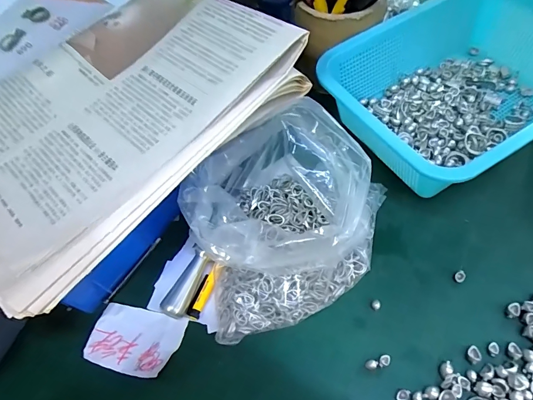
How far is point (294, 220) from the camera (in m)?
0.251
